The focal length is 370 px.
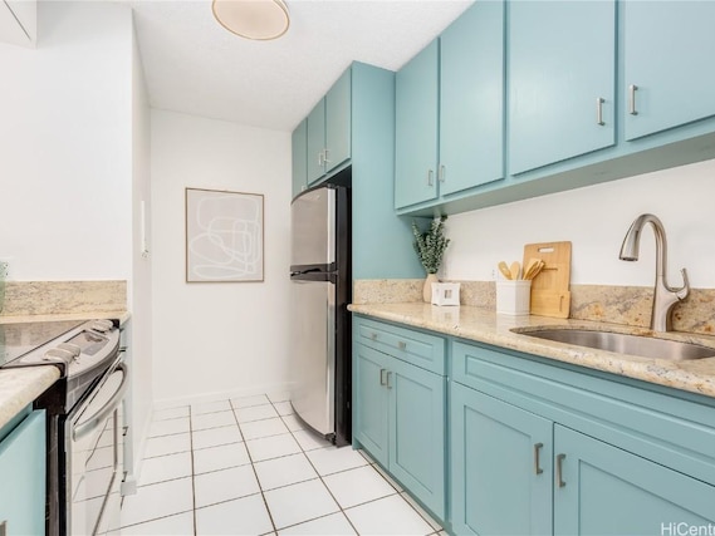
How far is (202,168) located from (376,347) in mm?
2191

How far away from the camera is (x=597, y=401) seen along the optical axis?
92 cm

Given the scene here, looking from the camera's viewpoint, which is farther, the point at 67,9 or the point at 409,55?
the point at 409,55

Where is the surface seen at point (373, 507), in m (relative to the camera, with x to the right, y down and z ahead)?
(0.08, 1.10, 1.68)

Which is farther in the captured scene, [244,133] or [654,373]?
[244,133]

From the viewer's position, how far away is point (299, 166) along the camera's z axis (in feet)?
10.6

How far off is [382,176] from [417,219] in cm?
38

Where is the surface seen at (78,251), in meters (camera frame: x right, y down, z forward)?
(-1.34, -0.08, 1.77)

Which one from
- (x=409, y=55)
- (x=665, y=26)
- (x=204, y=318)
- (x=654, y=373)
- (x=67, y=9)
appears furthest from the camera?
(x=204, y=318)

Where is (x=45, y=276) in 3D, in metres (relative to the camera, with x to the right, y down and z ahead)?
(-1.45, 0.04, 1.73)

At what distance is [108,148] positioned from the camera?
5.92 feet

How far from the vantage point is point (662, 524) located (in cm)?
79

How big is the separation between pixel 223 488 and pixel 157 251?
75.1 inches

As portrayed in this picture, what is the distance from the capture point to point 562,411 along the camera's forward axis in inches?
39.8

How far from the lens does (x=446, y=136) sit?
192cm

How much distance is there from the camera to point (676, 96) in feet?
3.42

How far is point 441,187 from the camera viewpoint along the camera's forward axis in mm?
1964

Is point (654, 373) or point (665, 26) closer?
point (654, 373)

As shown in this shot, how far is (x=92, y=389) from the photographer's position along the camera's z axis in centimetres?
102

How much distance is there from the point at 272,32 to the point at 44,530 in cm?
201

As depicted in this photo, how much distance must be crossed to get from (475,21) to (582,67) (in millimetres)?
690

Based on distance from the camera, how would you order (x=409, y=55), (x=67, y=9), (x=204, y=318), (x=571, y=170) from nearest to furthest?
(x=571, y=170)
(x=67, y=9)
(x=409, y=55)
(x=204, y=318)

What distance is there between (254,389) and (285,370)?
0.31 m
